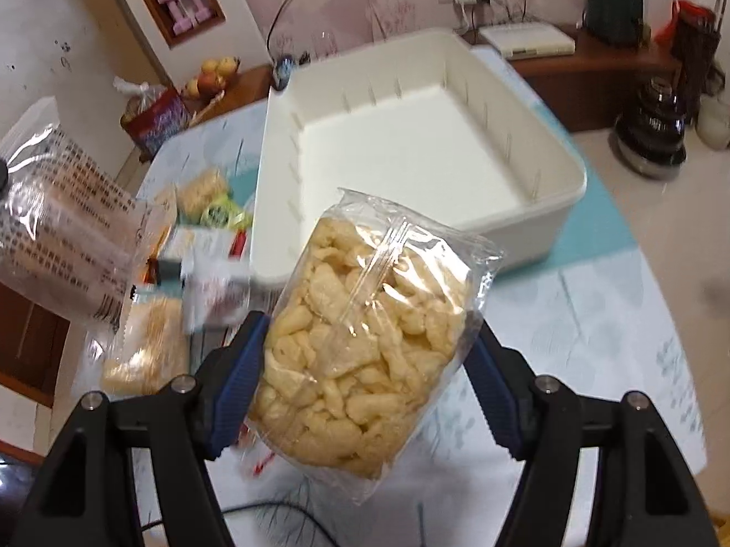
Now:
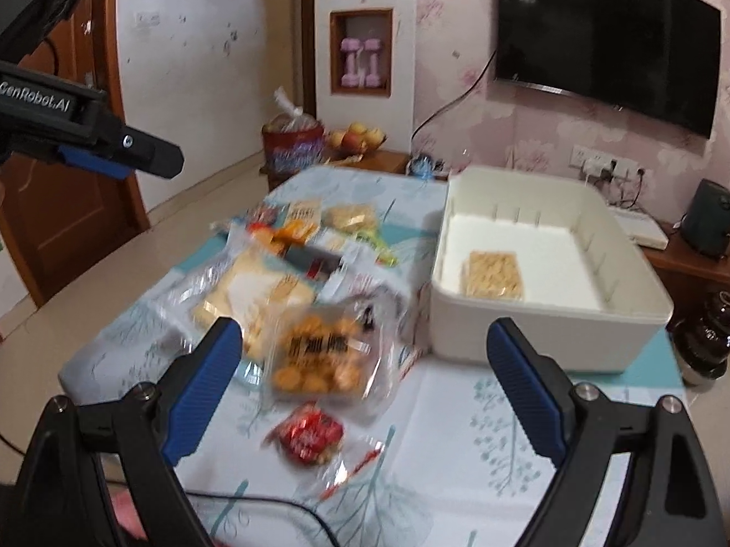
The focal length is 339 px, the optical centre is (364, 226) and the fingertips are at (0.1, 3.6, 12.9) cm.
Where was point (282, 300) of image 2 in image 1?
[158, 334]
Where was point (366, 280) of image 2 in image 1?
[214, 285]
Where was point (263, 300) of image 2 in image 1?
[143, 341]
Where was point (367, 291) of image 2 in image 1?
[221, 296]
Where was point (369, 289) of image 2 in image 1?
[221, 293]
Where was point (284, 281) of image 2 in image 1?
[153, 311]
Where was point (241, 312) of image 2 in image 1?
[135, 362]
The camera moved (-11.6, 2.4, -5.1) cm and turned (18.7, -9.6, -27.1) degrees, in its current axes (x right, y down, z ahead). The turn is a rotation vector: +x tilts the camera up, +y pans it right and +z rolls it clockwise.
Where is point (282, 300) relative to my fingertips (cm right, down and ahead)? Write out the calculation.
Match in image 1: (158, 334)
Lens distortion: too large to triangulate
Estimated depth ≈ 32.4 cm
Right of the camera ≈ -8.2 cm
Down from the camera ≈ 7.3 cm
Offset = (right, down, depth) - fingertips = (-8.2, 7.3, 32.4) - (0.1, 3.6, 12.9) = (-8.3, 3.7, 19.5) cm
Would closing now pinch that exact spot? no
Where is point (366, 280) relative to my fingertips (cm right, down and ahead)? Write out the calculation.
Match in image 1: (214, 285)
Lens distortion: too large to triangulate
Estimated depth ≈ 31.4 cm
Right of the camera = (x - centre x) × depth / focal length = (366 - 364) × 31.4 / 339 = 0.2 cm
Down from the camera = (y - centre y) × depth / focal length = (280 - 226) × 31.4 / 339 = 5.0 cm
Offset = (right, down, depth) - fingertips = (0.2, 5.0, 31.4) - (0.1, 3.6, 12.9) = (0.1, 1.4, 18.5) cm
Would closing now pinch that exact spot? no
